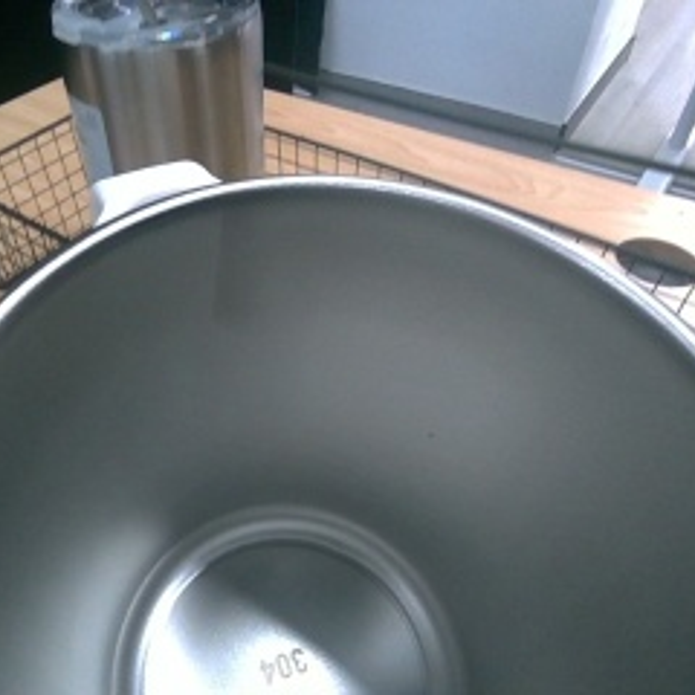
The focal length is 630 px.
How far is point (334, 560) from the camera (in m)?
0.108
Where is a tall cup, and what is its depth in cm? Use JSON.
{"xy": [160, 56], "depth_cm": 24.1}
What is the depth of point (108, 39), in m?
0.238
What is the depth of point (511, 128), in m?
1.738
